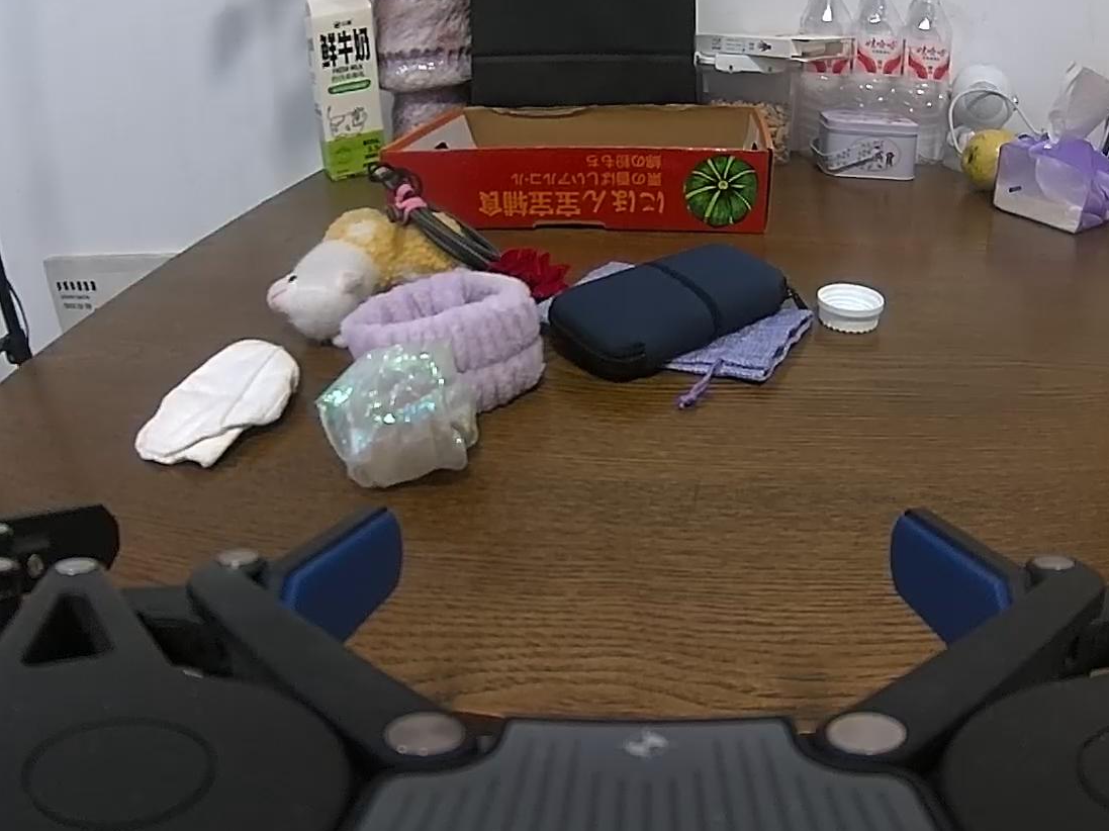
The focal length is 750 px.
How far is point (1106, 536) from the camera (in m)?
0.269
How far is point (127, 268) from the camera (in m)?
1.090
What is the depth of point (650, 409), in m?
0.368
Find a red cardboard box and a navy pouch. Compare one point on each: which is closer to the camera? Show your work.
Red cardboard box: at (621, 165), depth ≈ 58.3 cm
Navy pouch: at (621, 325), depth ≈ 38.5 cm
Compare the depths: 38.5 < 58.3
Closer: navy pouch
